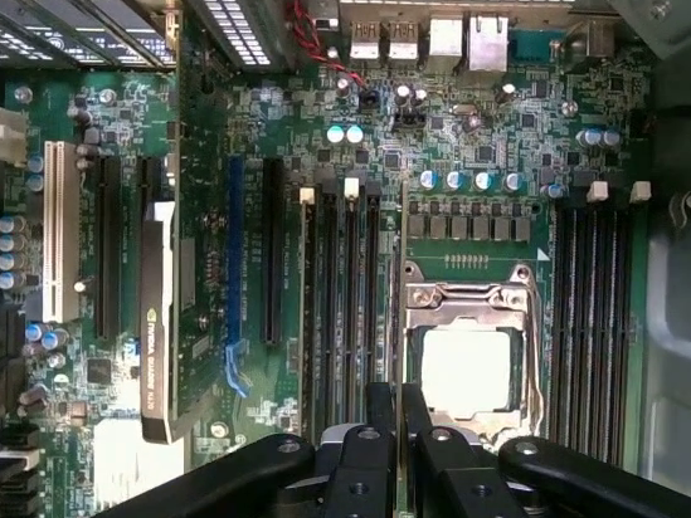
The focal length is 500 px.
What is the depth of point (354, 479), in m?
0.088
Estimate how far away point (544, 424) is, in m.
0.247
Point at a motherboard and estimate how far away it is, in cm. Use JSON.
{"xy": [208, 303], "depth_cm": 20.7}
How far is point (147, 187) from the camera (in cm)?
23.5
